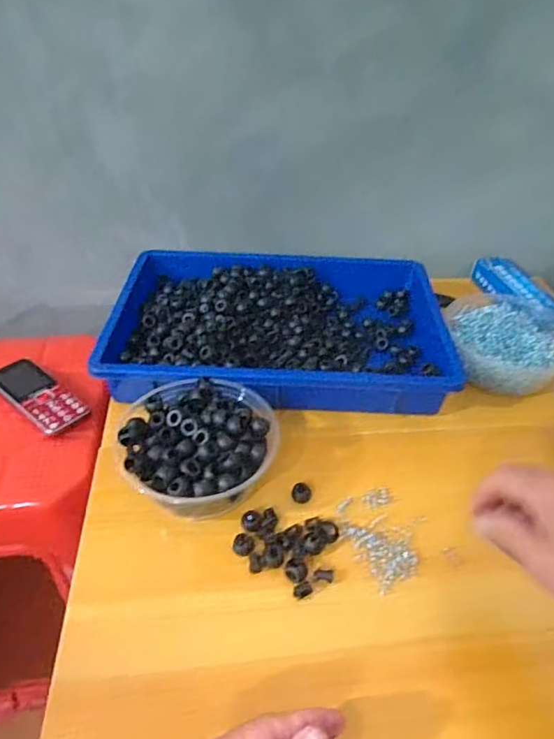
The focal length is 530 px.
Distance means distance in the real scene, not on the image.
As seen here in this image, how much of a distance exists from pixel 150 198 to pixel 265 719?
1.878 feet

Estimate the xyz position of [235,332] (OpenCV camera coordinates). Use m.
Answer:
(-0.047, -0.042, 0.591)

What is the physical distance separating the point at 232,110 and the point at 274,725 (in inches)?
23.41

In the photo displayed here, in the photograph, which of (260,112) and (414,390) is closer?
(414,390)

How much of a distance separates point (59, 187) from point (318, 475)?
1.527ft

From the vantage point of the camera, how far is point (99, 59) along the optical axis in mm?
570

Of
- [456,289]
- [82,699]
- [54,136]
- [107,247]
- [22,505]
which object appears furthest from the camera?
[456,289]

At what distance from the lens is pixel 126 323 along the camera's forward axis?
0.596 meters

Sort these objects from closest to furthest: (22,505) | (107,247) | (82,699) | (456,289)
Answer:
(82,699), (22,505), (107,247), (456,289)

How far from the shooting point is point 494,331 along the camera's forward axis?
23.86 inches

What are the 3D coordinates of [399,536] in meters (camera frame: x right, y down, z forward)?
(0.101, 0.137, 0.434)

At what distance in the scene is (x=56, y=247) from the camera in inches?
26.77

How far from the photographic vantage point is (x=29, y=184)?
0.630 m

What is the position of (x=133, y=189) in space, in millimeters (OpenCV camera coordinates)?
(-179, -224, 654)

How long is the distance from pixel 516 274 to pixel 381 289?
0.196m

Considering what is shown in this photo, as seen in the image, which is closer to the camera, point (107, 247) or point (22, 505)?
point (22, 505)

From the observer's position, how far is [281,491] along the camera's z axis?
18.49 inches

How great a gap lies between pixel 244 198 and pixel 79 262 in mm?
233

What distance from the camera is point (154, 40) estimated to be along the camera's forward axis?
0.563 meters

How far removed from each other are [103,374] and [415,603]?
1.118 ft

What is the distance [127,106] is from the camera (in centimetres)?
60.1

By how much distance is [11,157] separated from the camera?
60.9 centimetres
